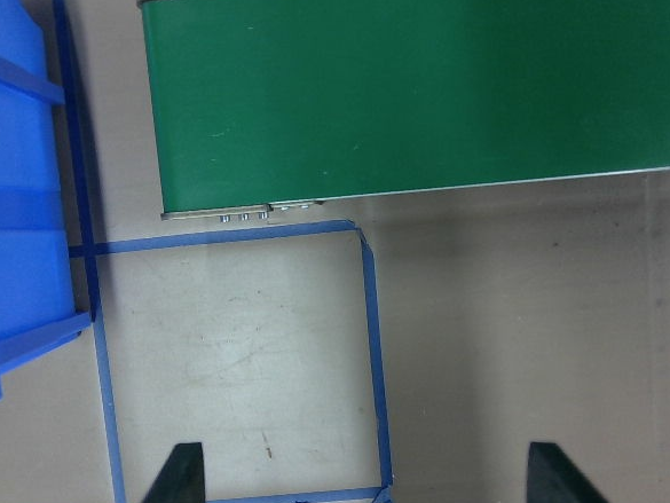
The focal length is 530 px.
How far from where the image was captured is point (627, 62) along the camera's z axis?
0.377 meters

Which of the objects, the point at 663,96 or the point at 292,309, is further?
the point at 292,309

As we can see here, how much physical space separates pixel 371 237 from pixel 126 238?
211mm

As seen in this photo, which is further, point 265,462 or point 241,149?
point 265,462

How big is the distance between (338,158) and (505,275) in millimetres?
183

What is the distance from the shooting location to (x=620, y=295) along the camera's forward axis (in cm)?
45.4

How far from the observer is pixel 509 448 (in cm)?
46.4

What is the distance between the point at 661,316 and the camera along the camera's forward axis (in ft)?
1.493

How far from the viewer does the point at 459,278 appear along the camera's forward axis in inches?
17.89

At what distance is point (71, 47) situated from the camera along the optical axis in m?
0.446

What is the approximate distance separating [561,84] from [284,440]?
36.2 cm

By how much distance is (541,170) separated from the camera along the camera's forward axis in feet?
1.244

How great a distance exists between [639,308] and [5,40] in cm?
54.6

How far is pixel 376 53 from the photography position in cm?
37.7

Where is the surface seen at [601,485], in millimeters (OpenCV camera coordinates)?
(236, 207, 465)

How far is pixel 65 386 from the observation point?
464 millimetres

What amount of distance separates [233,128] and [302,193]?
68 mm

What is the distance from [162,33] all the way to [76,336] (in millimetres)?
258

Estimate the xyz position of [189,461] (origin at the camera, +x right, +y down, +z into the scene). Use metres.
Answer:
(-0.037, 0.053, 0.132)

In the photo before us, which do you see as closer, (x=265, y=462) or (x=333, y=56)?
(x=333, y=56)

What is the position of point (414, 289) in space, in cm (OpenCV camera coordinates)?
(6.8, 3.3, 45.5)
